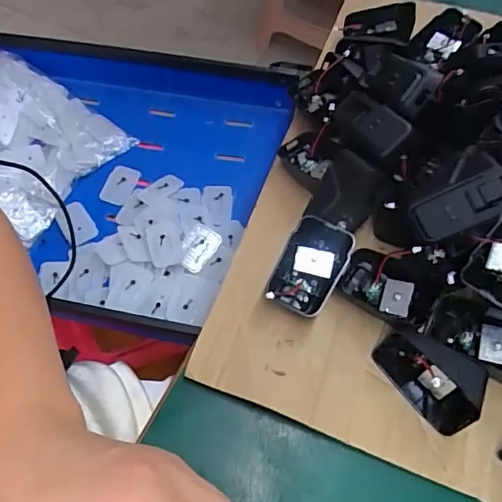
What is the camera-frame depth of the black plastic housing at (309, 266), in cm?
36.3
